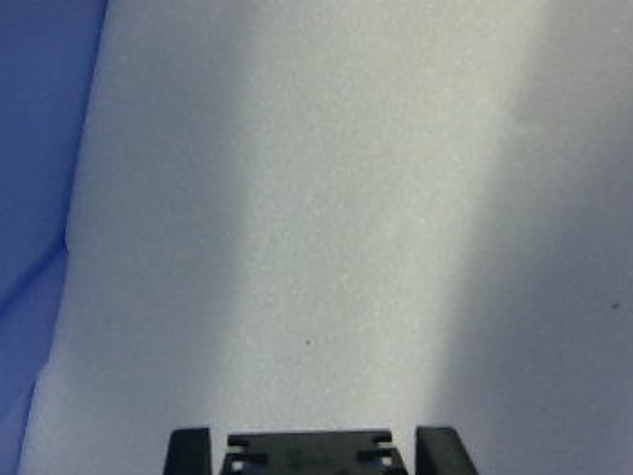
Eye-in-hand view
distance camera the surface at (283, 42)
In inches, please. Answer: 8.0
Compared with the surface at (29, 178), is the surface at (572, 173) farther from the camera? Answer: yes
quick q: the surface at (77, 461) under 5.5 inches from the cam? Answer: no
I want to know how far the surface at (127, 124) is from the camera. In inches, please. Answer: 8.1
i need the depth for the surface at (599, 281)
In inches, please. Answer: 8.8
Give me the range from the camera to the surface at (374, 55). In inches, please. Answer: 8.1
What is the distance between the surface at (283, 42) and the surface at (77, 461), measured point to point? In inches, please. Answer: 4.9
